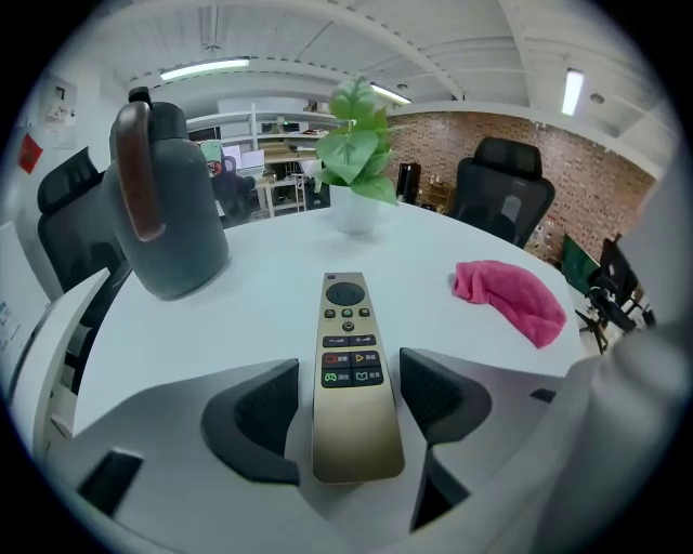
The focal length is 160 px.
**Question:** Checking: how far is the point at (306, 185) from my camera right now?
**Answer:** Around 237.6 cm.

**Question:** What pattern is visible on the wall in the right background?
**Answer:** The wall displays a pattern of reddish-brown bricks.

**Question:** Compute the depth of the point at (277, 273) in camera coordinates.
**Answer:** Around 19.8 cm.

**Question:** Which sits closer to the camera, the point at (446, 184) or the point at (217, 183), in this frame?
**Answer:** The point at (217, 183).

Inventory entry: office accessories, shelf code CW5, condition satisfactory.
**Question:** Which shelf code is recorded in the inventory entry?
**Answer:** The recorded shelf code is CW5.

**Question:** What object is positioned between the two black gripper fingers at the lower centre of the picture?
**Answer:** A remote control

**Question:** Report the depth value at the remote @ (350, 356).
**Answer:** Around 9.3 cm.

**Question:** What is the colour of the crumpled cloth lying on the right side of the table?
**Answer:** Pink

